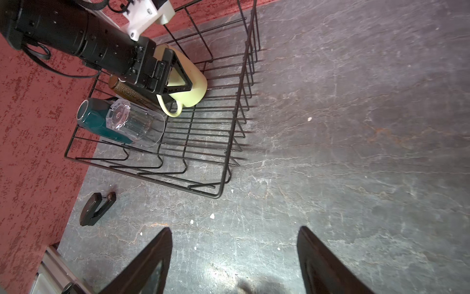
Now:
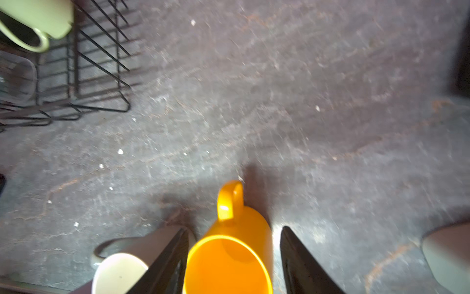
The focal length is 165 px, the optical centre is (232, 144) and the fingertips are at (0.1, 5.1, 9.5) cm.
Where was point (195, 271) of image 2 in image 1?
out of view
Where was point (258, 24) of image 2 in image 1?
[390, 140]
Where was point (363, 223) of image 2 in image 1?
out of view
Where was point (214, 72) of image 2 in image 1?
[326, 174]
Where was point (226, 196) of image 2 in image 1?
out of view
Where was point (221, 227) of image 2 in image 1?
out of view
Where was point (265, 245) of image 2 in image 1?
out of view
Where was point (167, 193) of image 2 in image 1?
[250, 282]
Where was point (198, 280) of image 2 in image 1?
out of view
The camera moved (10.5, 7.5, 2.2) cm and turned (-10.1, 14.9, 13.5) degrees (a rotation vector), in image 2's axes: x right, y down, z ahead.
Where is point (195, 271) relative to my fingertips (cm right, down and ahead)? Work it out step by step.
Match in image 1: out of view, so can't triangulate
Depth ≈ 16.4 cm
Right of the camera ≈ -3.7 cm
Down from the camera ≈ 11.8 cm
From the fingertips = (right, down, depth) - fingertips = (-3.7, 11.8, 16.4) - (0.1, 5.1, 9.5) = (-3.8, 6.7, 6.9) cm
Between the fingers? no
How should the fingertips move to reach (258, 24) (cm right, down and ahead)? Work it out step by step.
Match in image 1: (390, 140)
Lens distortion: small, but non-square pixels can throw off triangulation
Depth ≈ 24.8 cm
Right of the camera ≈ 4.0 cm
Down from the camera ≈ -16.8 cm
From the fingertips = (right, down, depth) - fingertips = (4.0, -16.8, 24.8) - (0.1, 5.1, 9.5) = (3.9, -21.9, 15.3) cm
Between the fingers? no
